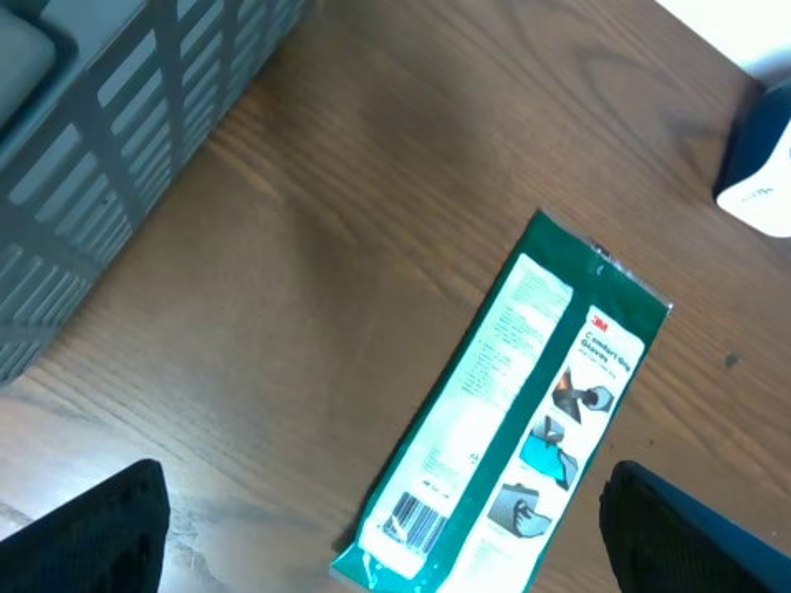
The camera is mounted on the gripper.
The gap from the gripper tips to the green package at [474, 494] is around 11.9 inches.
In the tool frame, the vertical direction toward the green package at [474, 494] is down.
